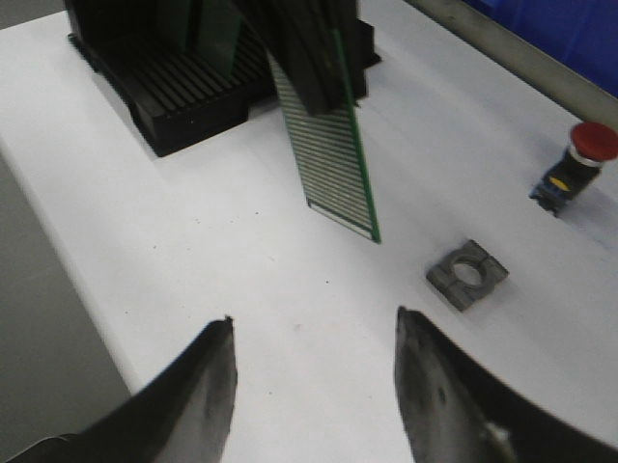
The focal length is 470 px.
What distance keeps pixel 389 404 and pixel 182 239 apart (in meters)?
0.190

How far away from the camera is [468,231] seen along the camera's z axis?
38.5 cm

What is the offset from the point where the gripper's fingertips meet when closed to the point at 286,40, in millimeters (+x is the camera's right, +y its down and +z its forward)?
(-9, -91, 38)

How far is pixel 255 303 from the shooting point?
0.335m

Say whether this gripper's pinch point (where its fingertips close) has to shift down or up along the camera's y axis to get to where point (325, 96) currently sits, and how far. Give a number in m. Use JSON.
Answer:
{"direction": "up", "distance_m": 0.073}

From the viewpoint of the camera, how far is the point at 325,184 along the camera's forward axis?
199 mm

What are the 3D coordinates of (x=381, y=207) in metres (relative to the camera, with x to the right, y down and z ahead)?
(0.058, -0.011, 0.393)

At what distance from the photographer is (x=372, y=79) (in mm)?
487

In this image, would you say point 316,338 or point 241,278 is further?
point 241,278

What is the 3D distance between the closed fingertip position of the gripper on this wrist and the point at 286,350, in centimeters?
20.8

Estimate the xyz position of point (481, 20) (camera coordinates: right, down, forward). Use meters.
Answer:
(0.181, -0.215, 0.512)

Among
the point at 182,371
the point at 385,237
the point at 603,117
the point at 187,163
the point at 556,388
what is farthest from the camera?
the point at 603,117

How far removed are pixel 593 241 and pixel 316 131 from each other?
0.309 metres

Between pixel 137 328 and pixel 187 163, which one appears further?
pixel 187 163

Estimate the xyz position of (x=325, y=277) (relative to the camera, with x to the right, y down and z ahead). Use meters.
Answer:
(0.010, 0.042, 0.352)

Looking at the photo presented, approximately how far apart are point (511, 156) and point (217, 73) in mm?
277

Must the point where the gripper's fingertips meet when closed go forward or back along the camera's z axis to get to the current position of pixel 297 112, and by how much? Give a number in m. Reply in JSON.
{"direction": "forward", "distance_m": 0.071}

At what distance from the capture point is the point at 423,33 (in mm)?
541

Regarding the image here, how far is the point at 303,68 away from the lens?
15.6 centimetres

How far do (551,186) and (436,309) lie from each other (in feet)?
0.471

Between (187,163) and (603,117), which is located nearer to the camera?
(187,163)

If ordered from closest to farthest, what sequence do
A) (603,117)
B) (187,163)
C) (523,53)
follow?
(187,163), (603,117), (523,53)

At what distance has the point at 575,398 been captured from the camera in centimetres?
31.4

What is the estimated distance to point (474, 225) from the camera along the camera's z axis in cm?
38.9

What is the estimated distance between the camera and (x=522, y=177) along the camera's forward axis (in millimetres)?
423

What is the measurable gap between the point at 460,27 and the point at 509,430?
0.551 m

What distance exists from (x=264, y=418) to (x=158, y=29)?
15.02 inches
